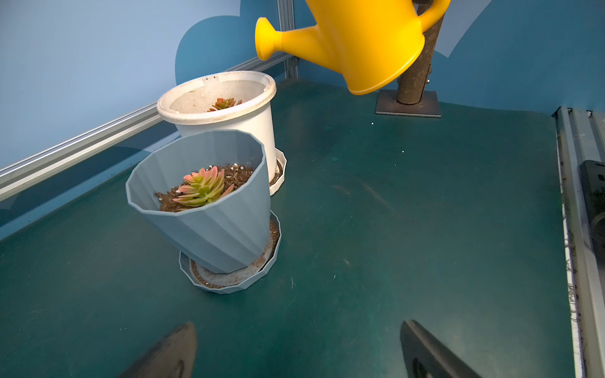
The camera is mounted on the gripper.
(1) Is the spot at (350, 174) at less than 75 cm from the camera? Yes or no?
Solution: yes
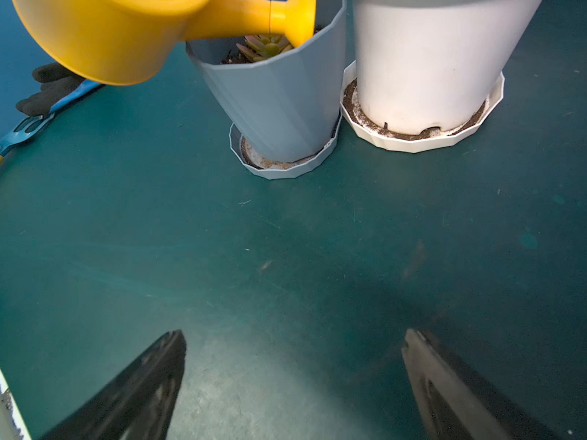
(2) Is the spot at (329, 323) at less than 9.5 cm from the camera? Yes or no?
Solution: no
